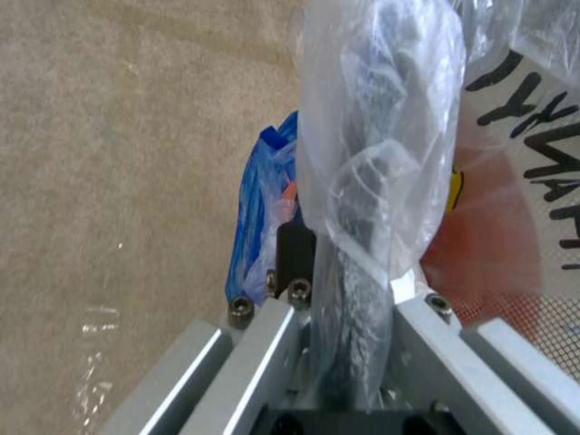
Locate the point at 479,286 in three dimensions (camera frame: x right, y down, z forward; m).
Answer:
(0.166, 0.045, 0.256)

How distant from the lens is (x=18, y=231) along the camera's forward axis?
1.337ft

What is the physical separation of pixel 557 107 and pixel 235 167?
1.521 ft

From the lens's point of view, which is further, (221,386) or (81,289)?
(81,289)

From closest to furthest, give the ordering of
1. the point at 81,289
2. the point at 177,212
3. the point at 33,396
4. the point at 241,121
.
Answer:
1. the point at 33,396
2. the point at 81,289
3. the point at 177,212
4. the point at 241,121

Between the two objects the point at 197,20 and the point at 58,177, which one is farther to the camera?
the point at 197,20

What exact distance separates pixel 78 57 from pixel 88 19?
0.246 feet

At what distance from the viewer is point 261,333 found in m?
0.082

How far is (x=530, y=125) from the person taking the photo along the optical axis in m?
0.180

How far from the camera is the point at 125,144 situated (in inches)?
19.74

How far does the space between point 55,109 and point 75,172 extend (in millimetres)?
96

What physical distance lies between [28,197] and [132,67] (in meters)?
0.245

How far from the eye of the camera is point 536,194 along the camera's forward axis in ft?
0.672

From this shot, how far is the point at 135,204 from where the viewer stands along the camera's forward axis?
474mm

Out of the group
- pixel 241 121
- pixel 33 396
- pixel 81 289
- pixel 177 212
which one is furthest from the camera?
pixel 241 121

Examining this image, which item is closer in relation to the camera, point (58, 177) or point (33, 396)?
point (33, 396)

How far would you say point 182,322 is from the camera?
0.441 m

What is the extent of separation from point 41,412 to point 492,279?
1.618 feet

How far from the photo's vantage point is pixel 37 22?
0.517 m

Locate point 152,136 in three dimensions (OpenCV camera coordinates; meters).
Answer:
(-0.244, -0.107, 0.522)

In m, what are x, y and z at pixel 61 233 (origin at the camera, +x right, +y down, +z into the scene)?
(-0.332, 0.018, 0.425)

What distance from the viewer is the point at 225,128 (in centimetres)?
57.7

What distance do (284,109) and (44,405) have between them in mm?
527
